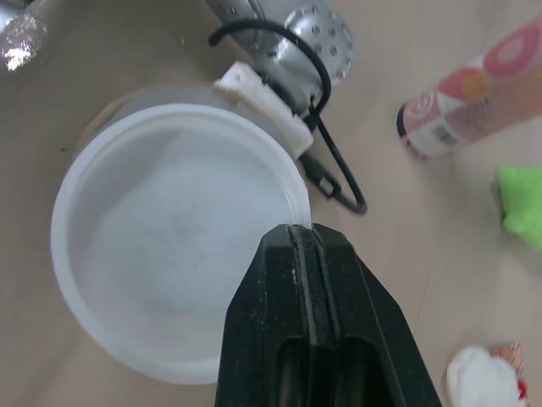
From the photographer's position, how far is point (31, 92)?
0.203 metres

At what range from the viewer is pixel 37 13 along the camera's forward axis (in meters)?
0.214

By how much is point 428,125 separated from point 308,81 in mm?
155

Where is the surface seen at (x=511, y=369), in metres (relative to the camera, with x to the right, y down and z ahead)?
(0.212, 0.146, 0.289)

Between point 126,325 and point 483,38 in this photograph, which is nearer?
point 126,325

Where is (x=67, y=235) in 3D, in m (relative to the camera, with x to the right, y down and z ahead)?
(-0.056, 0.008, 0.090)

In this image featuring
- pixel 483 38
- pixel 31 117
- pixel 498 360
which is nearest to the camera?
pixel 31 117

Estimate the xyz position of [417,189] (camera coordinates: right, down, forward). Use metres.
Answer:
(0.142, -0.015, 0.320)

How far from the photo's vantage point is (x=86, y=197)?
94mm

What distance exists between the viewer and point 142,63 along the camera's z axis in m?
0.236

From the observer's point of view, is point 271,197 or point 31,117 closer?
point 271,197

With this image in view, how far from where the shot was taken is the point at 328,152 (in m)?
0.280

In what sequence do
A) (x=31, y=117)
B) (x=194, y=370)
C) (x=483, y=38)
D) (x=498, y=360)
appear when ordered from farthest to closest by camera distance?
(x=483, y=38)
(x=498, y=360)
(x=31, y=117)
(x=194, y=370)

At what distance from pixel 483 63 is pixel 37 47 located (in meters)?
0.323

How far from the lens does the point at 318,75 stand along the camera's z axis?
211 millimetres

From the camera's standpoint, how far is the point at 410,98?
1.122 ft

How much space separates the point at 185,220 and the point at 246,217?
0.067ft

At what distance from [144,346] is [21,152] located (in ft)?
0.544

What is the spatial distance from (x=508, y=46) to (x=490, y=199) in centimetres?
17.9

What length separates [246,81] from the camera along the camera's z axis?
0.184 meters

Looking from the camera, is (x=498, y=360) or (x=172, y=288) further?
(x=498, y=360)

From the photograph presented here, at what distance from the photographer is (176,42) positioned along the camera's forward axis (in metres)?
0.250

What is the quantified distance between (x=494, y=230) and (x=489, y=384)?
15.8 centimetres
